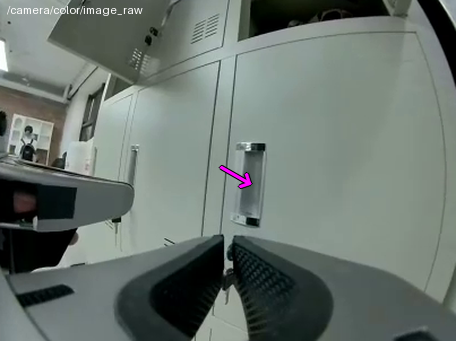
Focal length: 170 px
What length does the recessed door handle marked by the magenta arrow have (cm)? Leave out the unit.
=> 10.6
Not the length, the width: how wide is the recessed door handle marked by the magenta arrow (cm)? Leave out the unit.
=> 3.9
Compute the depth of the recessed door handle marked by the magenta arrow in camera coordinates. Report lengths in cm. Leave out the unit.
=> 21.6
